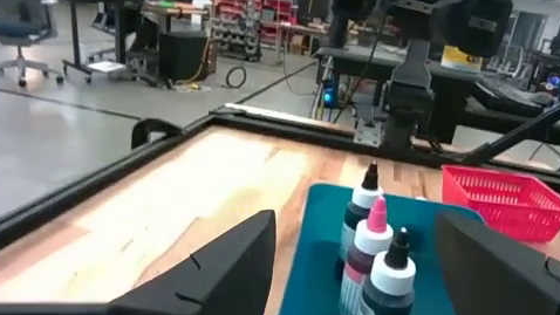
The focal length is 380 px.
left/right shift for the basket at (523, 210) = 9 in to the right
axial distance tip to the basket at (523, 210) = 13 in
the bottle at (387, 298) vertical displacement from gripper boresight, wrist camera = 4 in down
